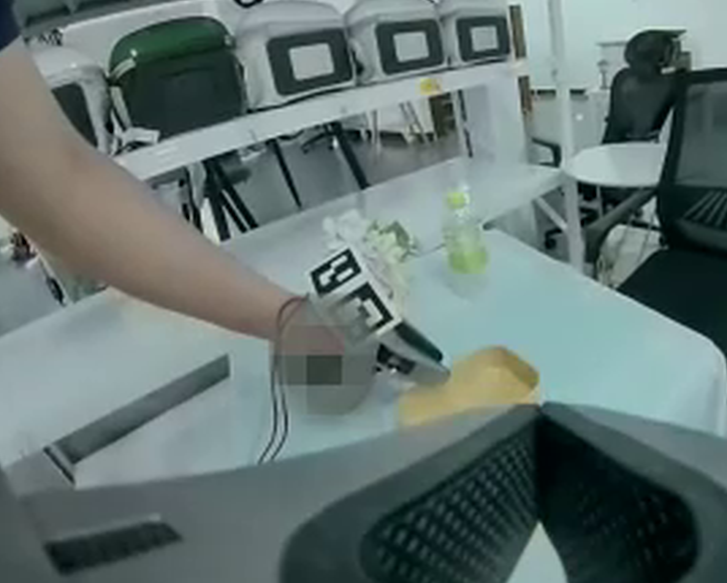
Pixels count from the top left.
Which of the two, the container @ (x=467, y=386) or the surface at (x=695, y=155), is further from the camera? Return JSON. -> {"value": "surface at (x=695, y=155)"}
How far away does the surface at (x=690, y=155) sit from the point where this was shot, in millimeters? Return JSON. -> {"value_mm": 772}
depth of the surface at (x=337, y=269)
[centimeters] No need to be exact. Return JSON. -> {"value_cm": 44}
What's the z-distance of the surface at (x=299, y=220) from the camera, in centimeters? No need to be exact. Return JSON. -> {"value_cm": 146}
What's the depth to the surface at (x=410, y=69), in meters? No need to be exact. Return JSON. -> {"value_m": 1.06}
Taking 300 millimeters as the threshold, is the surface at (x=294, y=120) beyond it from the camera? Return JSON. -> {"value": true}
